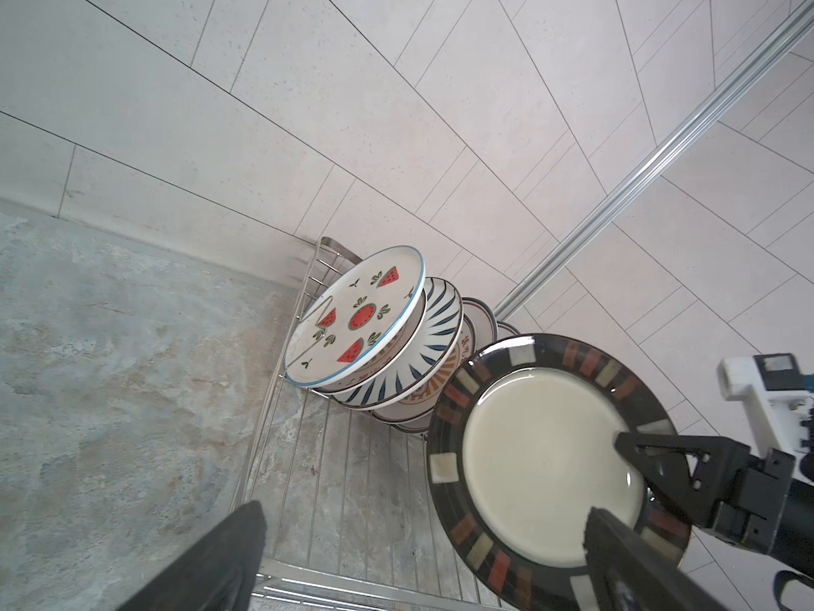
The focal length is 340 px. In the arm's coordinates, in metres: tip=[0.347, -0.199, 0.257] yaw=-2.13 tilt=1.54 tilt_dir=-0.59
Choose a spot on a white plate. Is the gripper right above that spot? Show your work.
White plate: at (418, 363)
Going straight down, the gripper lands: below the picture
Error right in the picture ≈ 0.082 m
Error up in the picture ≈ 0.260 m
Picture right, in the arm's axes = (cos(yaw), sin(yaw)) = (cos(-2.13), sin(-2.13)) = (-0.531, -0.848)
Picture up, in the arm's axes = (-sin(yaw), cos(yaw)) = (0.848, -0.531)
Move = error right × picture right + error up × picture up = 0.082 × (-0.531, -0.848) + 0.260 × (0.848, -0.531) = (0.177, -0.208) m
Goal = tip + move = (0.347, -0.199) + (0.177, -0.208) = (0.524, -0.407) m
Distance to move = √(0.177² + (-0.208)²) = 0.273 m
Lined up (within 0.02 m)? 0.273 ≥ 0.02, so no
